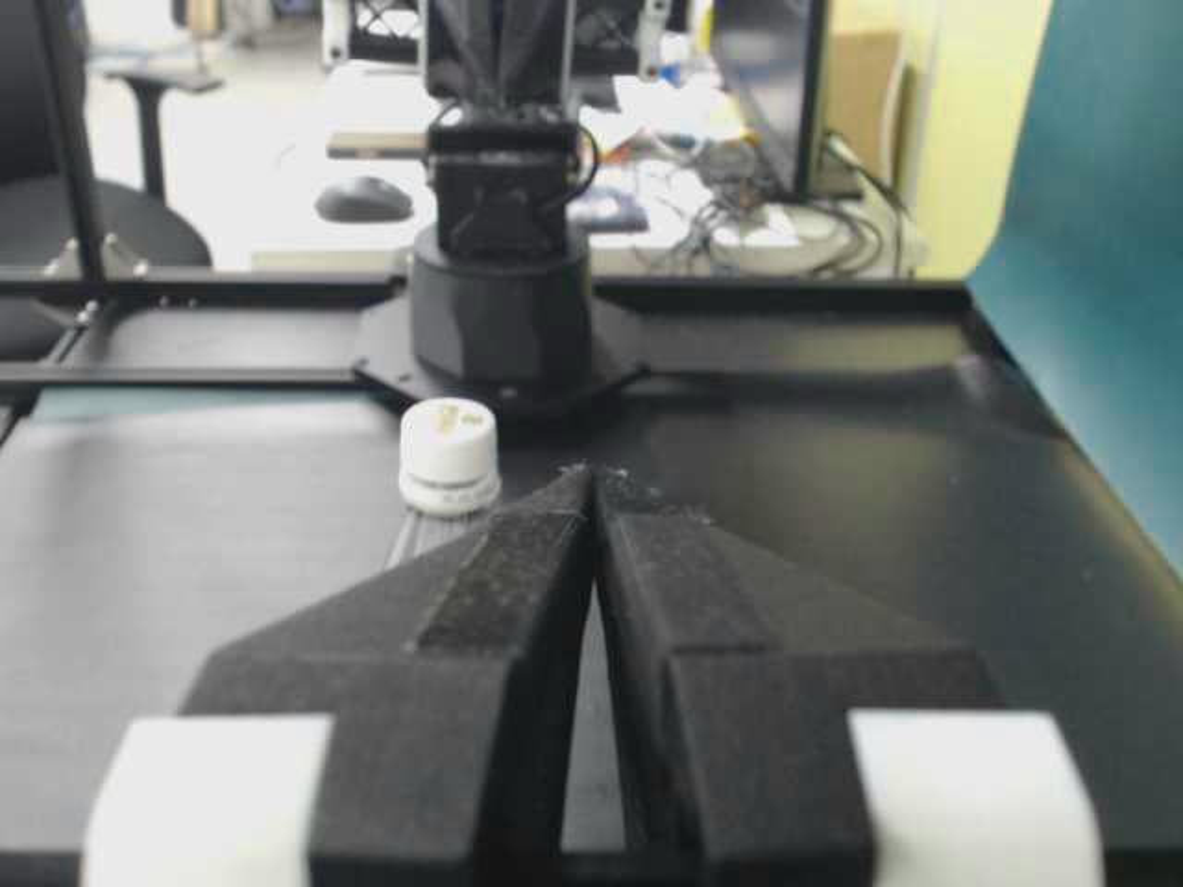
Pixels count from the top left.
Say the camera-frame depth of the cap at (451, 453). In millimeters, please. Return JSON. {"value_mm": 375}
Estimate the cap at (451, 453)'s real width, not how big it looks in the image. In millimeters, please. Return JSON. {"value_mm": 32}
